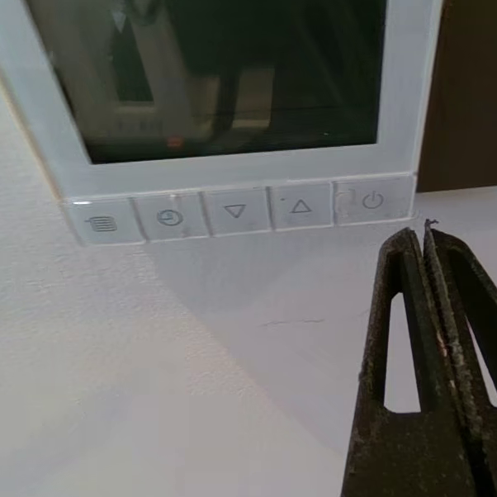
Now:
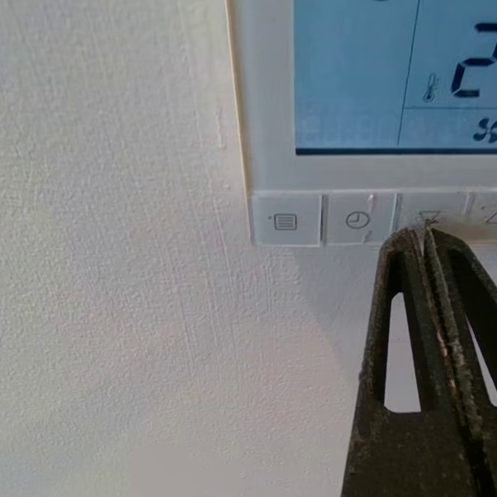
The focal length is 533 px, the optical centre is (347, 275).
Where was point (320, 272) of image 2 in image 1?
[177, 266]
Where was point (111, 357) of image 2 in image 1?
[1, 356]
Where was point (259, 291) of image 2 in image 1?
[125, 286]
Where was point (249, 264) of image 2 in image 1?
[107, 263]
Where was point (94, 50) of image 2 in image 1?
out of view
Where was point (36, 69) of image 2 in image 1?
out of view
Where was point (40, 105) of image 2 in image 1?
out of view
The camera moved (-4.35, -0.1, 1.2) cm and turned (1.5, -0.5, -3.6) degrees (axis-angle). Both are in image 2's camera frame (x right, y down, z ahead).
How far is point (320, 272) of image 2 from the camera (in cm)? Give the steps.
In image 1: (177, 266)
Lens distortion: small
With the camera's turn undone = (177, 266) rotated by (-1.5, 0.5, 3.6) degrees = (183, 269)
Disparity in x = 183 - 320 = -137 px
Pixels from centre = 183 - 347 = -164 px
Depth = (focal length * move right - pixels from centre * move ahead) / disparity = (533 * (-4.35) - (-164) * 1.2) / (-137) = (-2318.55 - (-196.8)) / (-137) = -2121.75 / (-137) = 15.5 cm
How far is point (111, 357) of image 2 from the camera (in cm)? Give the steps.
In image 1: (1, 356)
Lens distortion: small
With the camera's turn undone = (1, 356) rotated by (-1.5, 0.5, 3.6) degrees = (1, 348)
Disparity in x = 1 - 111 = -110 px
Pixels from centre = 1 - 347 = -346 px
Depth = (focal length * move right - pixels from centre * move ahead) / disparity = (533 * (-4.35) - (-346) * 1.2) / (-110) = (-2318.55 - (-415.2)) / (-110) = -1903.35 / (-110) = 17.3 cm
